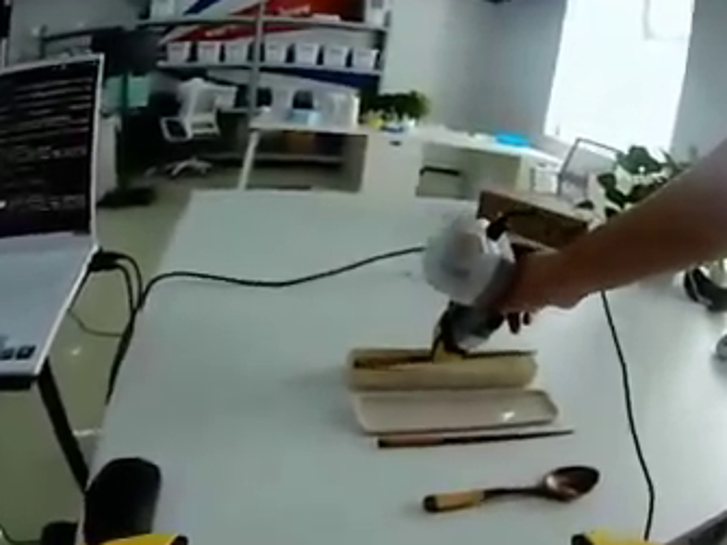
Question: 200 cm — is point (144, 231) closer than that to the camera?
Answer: no

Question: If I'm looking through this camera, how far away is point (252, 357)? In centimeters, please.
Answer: 55 cm

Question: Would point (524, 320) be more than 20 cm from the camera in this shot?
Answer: yes

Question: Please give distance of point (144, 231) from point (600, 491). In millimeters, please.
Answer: 3912 mm

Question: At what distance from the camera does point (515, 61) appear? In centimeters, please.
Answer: 568 cm

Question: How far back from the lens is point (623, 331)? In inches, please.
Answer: 29 in

